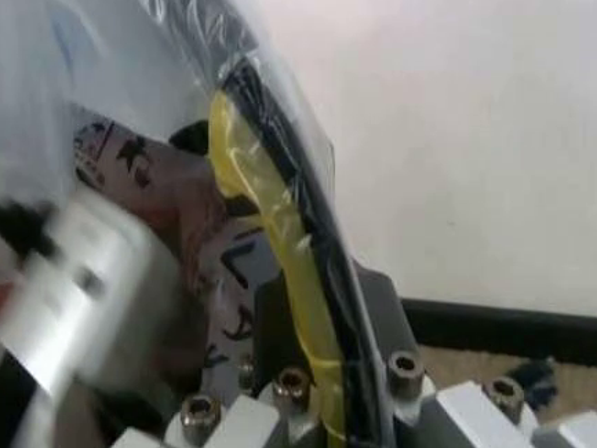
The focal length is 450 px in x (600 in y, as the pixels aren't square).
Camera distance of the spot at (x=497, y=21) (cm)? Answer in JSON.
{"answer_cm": 37.8}
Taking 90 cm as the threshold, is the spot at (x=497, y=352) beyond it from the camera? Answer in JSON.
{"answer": false}
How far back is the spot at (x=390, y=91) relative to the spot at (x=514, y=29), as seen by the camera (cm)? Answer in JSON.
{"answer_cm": 6.0}
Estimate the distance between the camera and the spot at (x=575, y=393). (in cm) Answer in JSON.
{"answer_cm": 46.8}
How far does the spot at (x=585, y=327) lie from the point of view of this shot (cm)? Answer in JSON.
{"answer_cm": 46.6}
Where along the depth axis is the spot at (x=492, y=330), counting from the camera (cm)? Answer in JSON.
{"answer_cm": 50.5}
